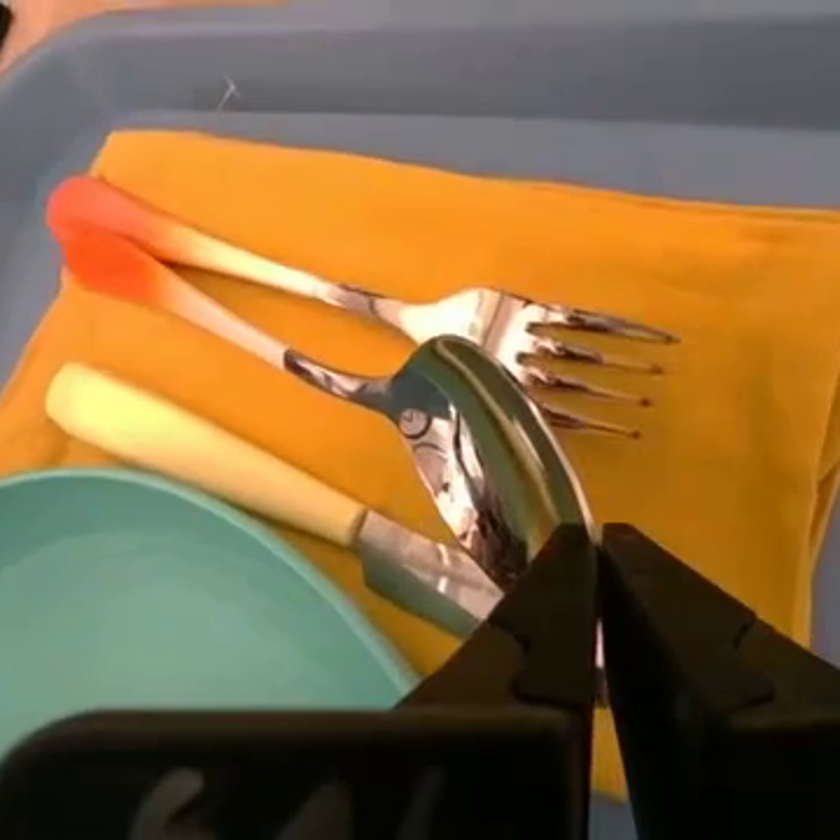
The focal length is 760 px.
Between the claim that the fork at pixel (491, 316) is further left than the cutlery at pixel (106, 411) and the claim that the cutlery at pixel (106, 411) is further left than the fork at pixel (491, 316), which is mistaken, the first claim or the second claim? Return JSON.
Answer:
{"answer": "the first claim"}
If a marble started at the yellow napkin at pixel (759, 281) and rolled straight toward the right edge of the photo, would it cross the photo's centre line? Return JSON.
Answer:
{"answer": "no"}
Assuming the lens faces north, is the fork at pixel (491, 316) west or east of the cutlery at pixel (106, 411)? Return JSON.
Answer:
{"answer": "east"}
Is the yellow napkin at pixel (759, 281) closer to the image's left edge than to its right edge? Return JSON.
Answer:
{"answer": "no"}
